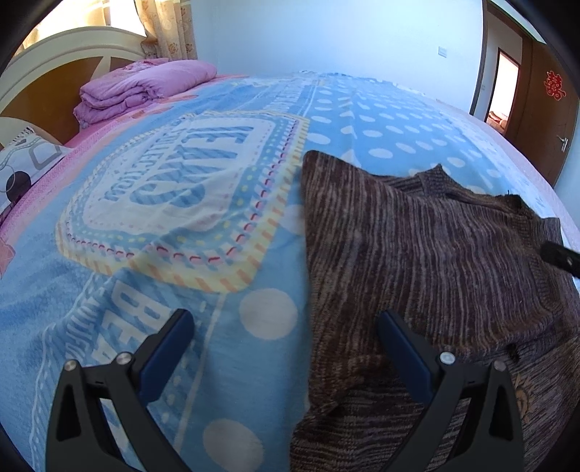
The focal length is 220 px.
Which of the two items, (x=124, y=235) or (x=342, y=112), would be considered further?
(x=342, y=112)

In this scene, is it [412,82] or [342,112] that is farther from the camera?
[412,82]

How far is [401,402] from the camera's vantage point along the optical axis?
75mm

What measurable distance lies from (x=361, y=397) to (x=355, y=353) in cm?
2.2

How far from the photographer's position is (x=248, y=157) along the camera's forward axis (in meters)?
0.21

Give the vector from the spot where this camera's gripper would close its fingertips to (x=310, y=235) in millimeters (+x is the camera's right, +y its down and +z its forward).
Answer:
(17, -41, 3)

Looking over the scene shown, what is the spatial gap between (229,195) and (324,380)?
14.9cm

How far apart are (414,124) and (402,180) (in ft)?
0.88

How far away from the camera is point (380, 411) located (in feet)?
0.24

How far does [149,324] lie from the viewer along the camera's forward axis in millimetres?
104

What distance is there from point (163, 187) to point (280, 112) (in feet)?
0.76

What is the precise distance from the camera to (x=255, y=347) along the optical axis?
99 millimetres

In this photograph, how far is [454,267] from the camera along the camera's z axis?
0.396 feet

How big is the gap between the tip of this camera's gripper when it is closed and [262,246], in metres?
0.04

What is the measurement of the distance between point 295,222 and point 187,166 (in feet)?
0.46

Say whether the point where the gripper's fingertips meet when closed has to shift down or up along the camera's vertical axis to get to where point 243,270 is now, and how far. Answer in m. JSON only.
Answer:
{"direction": "up", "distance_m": 0.021}

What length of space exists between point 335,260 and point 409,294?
0.159ft

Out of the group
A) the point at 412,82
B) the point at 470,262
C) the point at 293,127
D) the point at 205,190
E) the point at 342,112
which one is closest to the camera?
the point at 470,262

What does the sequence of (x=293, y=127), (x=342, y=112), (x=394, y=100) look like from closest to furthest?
(x=293, y=127), (x=342, y=112), (x=394, y=100)

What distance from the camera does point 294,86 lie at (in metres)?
0.49

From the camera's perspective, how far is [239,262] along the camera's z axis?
13.2cm

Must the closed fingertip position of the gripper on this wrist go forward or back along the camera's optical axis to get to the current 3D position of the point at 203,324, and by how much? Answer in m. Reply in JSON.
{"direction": "back", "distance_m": 0.025}

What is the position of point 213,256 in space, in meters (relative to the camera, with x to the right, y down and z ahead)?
(-0.044, 0.006, 0.134)

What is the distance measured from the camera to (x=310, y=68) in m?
1.45

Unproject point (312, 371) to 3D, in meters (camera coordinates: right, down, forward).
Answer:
(0.013, 0.054, 0.085)

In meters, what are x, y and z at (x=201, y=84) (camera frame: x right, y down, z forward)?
(-0.351, -0.694, 0.717)

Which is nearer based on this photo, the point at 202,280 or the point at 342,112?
the point at 202,280
